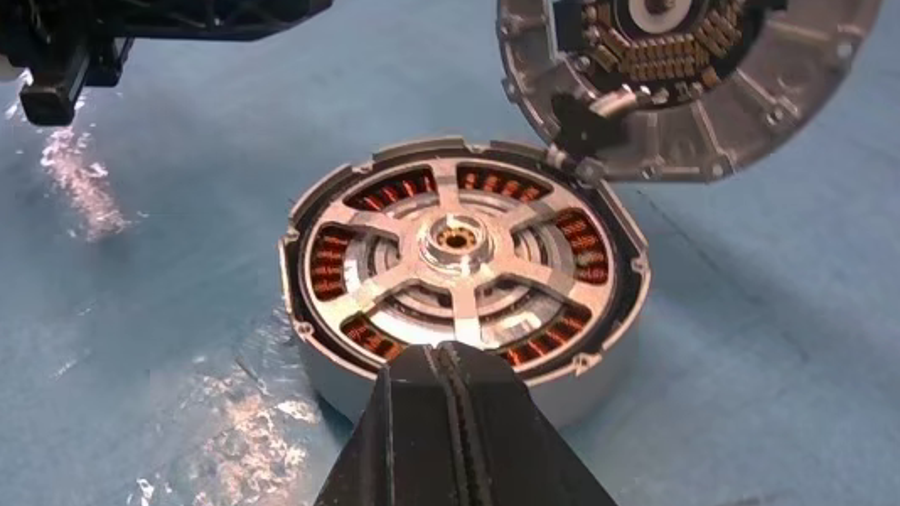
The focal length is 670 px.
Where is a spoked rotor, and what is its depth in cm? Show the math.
Pixel: (410, 258)
Edge pixels: (281, 275), (650, 284)
Span in pixels = √((650 - 281)² + (284 - 275)²) = 369 px
Physical span ≈ 9.3 cm
Depth = focal length × physical span / span in pixels = 670 × 9.3 / 369 = 16.9 cm
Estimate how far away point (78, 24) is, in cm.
21.0
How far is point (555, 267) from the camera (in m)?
0.174
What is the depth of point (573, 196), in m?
0.187
